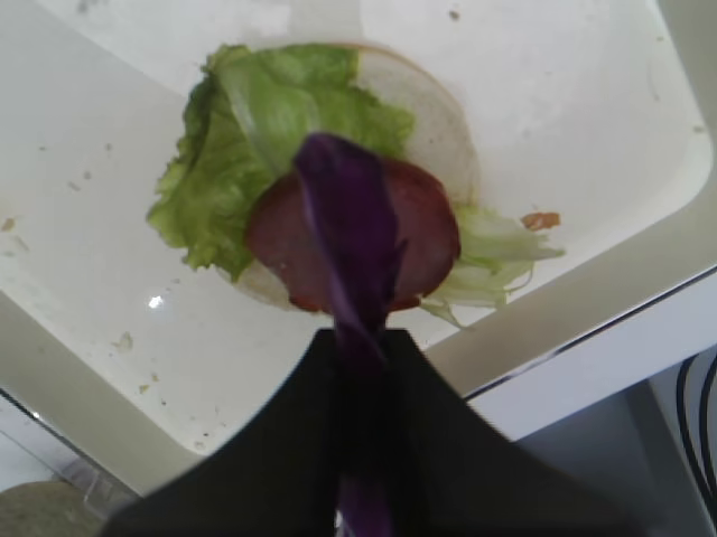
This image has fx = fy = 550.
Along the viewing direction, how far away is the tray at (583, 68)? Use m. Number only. 0.173
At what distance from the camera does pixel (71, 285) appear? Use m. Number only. 0.195
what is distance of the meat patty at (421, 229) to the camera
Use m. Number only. 0.147
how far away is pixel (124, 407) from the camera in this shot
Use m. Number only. 0.217
